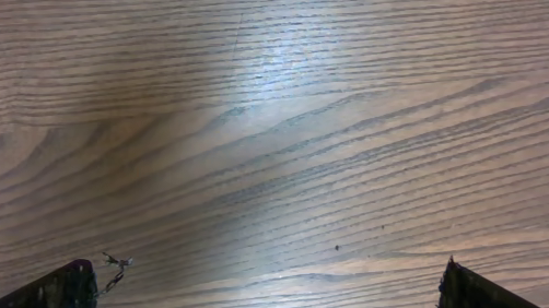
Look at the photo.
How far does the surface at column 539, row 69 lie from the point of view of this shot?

257 millimeters

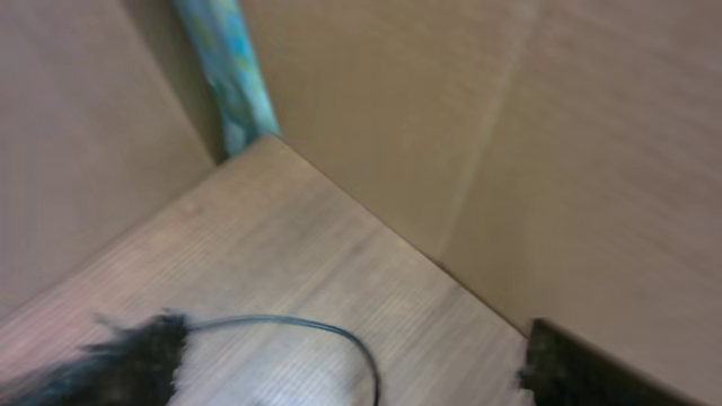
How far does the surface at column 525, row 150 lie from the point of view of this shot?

165 millimeters

